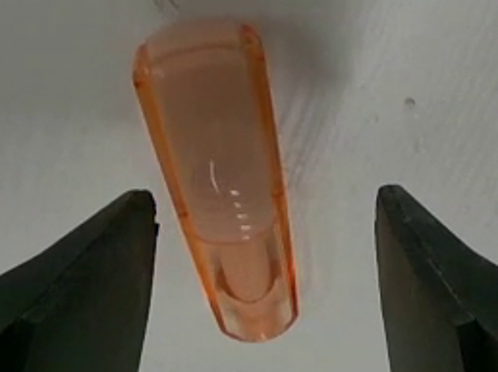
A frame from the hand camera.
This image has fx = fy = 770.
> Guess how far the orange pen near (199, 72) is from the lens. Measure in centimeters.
15
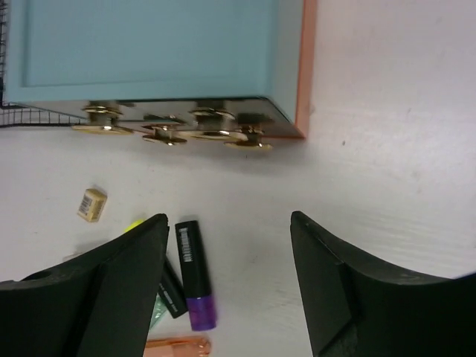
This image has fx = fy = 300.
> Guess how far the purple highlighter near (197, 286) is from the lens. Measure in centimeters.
28
